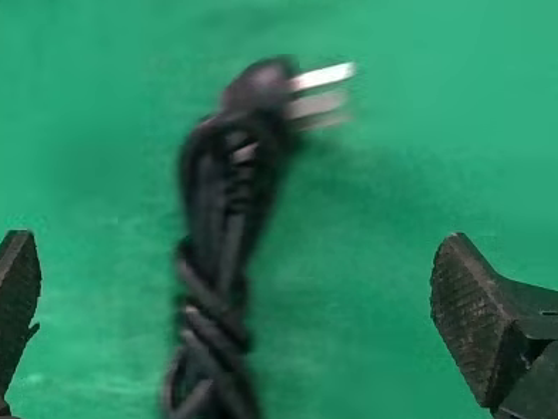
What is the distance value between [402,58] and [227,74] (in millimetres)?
59

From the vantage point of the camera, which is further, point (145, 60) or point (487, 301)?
point (145, 60)

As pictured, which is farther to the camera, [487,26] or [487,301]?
[487,26]

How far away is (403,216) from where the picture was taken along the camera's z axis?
21.0 cm

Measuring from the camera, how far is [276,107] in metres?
0.18

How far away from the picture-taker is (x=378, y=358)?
206 mm

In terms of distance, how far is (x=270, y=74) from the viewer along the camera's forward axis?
0.19m

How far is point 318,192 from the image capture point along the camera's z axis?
0.21 m

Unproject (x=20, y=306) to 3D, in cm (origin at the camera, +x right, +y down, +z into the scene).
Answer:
(-5.9, 2.2, 13.5)

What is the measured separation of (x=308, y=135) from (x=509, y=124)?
64 millimetres

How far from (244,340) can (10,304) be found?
79 mm

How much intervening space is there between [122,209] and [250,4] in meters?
0.08

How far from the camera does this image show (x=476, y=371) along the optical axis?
13.5 cm

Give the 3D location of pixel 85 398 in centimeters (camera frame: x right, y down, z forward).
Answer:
(-6.8, 6.6, 20.8)

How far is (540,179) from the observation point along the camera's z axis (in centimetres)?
20.9

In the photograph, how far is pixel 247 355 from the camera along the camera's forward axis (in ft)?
0.68

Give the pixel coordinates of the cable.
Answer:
(220, 283)

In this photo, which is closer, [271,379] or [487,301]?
[487,301]
